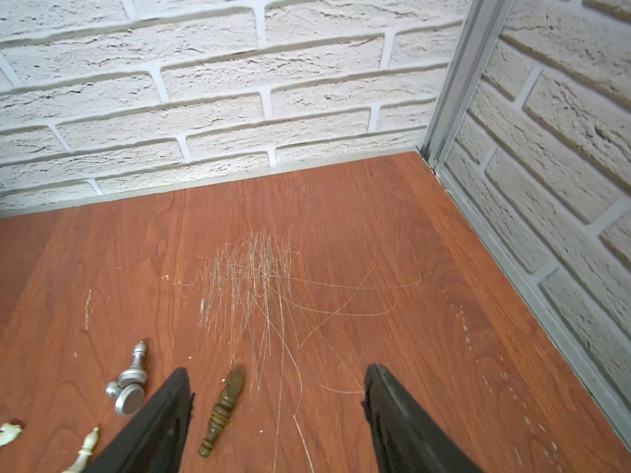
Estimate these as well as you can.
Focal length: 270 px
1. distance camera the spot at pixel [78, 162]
35.6 centimetres
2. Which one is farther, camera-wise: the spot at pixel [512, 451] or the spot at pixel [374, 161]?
the spot at pixel [374, 161]
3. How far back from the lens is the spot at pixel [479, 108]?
40.6 centimetres
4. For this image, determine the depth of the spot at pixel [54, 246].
34.3 centimetres
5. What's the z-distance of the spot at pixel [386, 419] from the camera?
8.3 centimetres
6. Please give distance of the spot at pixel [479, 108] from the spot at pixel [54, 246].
64.1 centimetres
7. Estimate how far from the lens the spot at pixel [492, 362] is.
27.0 centimetres
